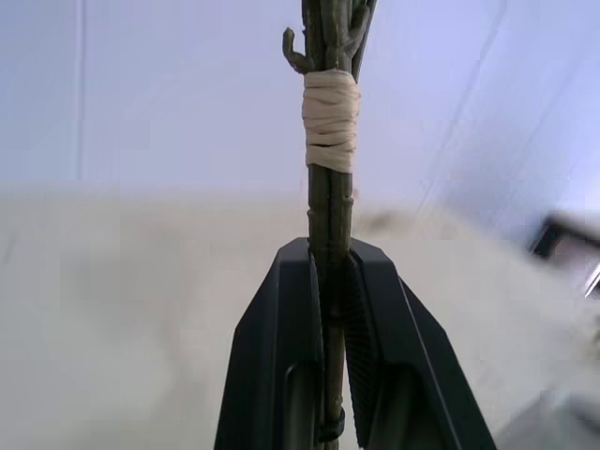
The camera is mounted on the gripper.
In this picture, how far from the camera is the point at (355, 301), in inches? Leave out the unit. 2.9
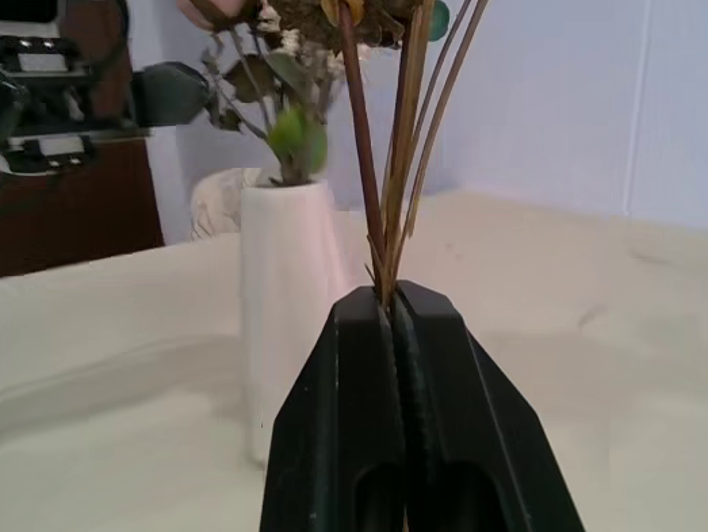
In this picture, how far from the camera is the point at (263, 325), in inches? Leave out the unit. 9.9
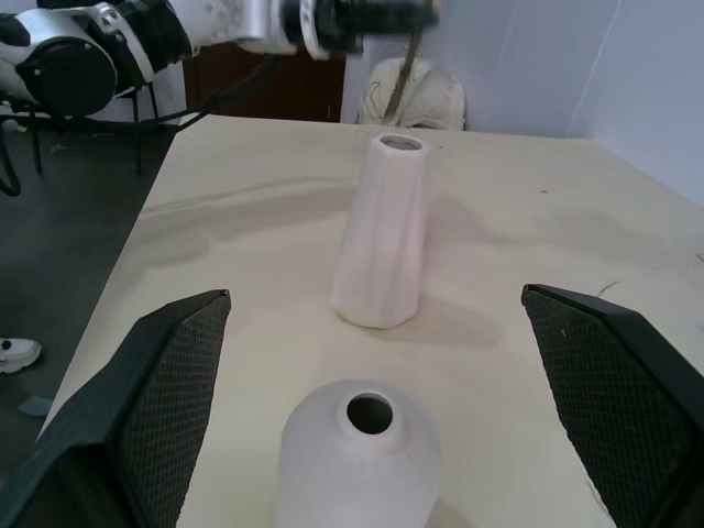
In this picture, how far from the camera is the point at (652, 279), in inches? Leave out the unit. 17.8
